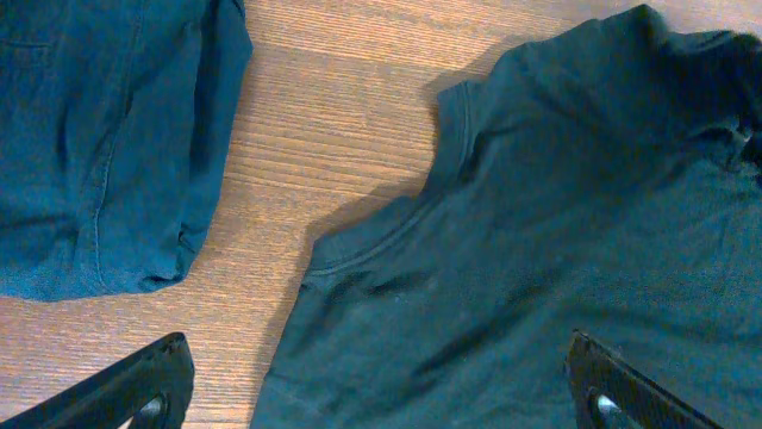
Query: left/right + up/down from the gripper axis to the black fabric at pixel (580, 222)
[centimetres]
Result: Right by 14.4 centimetres, then down by 5.5 centimetres.
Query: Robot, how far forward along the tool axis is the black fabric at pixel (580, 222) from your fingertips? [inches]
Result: 7.0 inches.
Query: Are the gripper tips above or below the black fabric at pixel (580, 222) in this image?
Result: Below.
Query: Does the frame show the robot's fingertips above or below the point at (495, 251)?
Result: Below.
